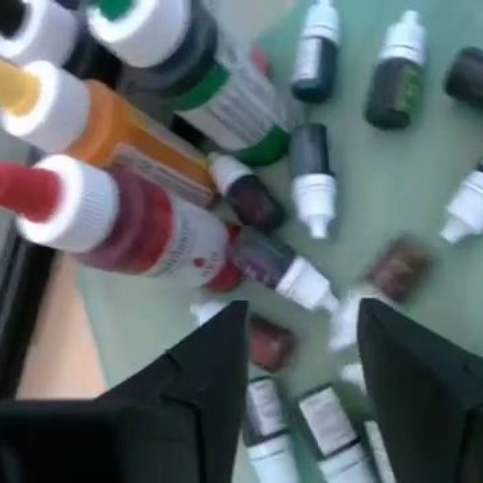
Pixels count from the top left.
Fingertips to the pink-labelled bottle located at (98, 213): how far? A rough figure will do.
About 7 centimeters from the pink-labelled bottle located at (98, 213).

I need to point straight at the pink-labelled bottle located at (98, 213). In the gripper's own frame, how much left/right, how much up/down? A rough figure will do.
The in-plane displacement from the gripper axis to the pink-labelled bottle located at (98, 213) amounts to 6 centimeters to the left and 2 centimeters up.

